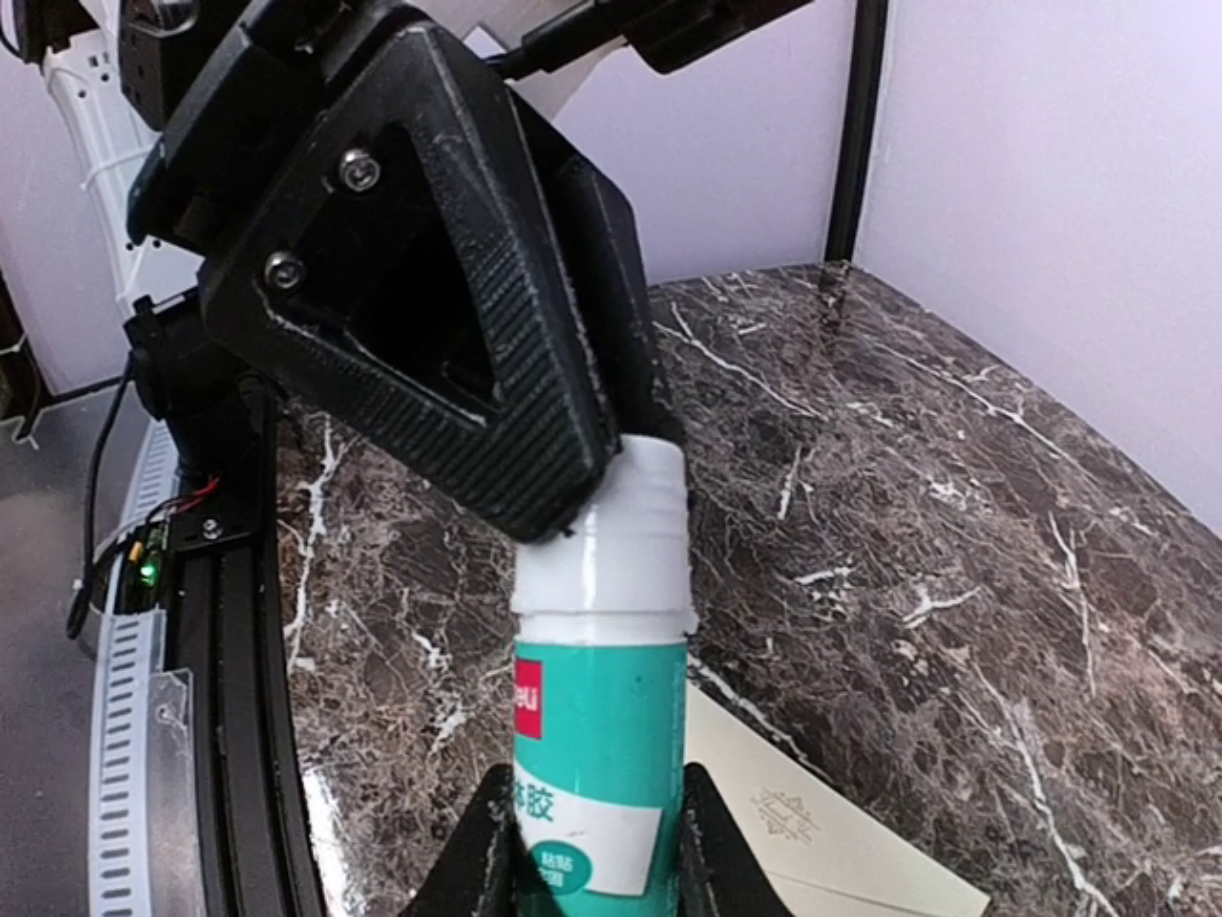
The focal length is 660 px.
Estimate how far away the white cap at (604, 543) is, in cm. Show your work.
True span ~ 2.0 cm
Edges: (604, 478), (604, 644)
Span in the image = 644 - 478 = 166 px
Distance = focal length * true span / span in the image = 660 * 2.0 / 166 = 8.0 cm
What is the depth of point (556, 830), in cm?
7.3
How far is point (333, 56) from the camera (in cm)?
8.8
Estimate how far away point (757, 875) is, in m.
0.062
